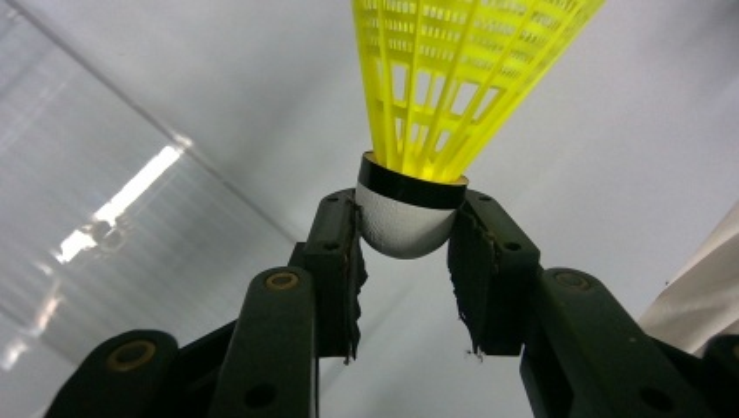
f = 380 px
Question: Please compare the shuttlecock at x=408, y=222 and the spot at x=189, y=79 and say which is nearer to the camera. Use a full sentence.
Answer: Looking at the shuttlecock at x=408, y=222 and the spot at x=189, y=79, the camera sits closer to the shuttlecock at x=408, y=222.

